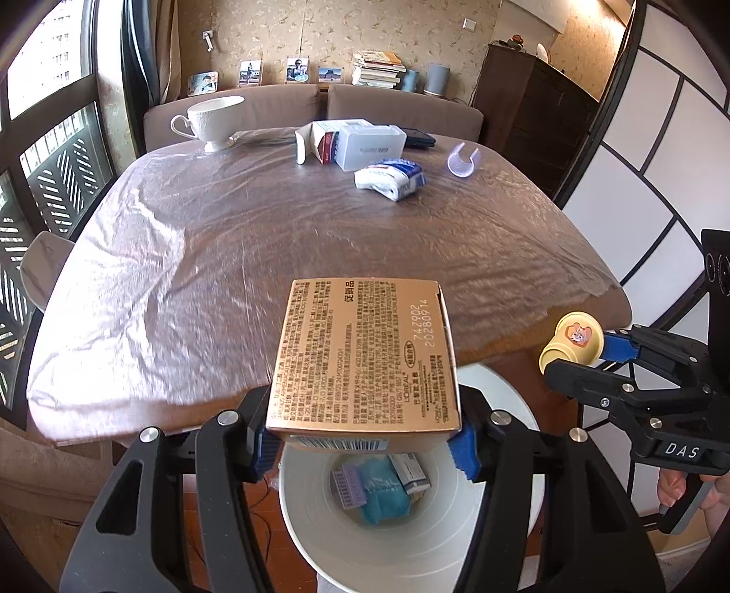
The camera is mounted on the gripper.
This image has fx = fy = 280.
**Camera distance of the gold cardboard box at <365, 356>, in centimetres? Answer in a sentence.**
The depth of the gold cardboard box at <365, 356> is 8.3 cm.

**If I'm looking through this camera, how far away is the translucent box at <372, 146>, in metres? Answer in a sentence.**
Relative to the camera, the translucent box at <372, 146> sits at a depth of 0.293 m.

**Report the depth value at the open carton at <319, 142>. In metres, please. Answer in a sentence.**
The z-distance from the camera to the open carton at <319, 142> is 0.294 m.

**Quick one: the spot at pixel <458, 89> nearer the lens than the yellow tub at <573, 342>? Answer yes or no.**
no

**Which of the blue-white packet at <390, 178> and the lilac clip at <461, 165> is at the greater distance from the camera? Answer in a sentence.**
Of the blue-white packet at <390, 178> and the lilac clip at <461, 165>, the camera is farther from the lilac clip.

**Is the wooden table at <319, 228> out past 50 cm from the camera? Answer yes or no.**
no

